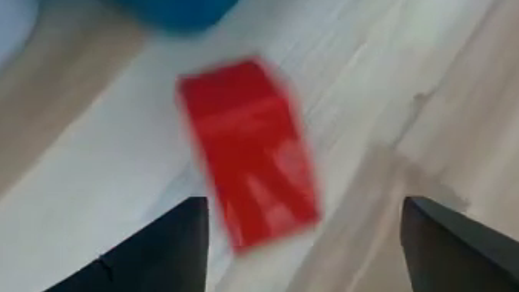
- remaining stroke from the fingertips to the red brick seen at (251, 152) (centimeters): 3.9
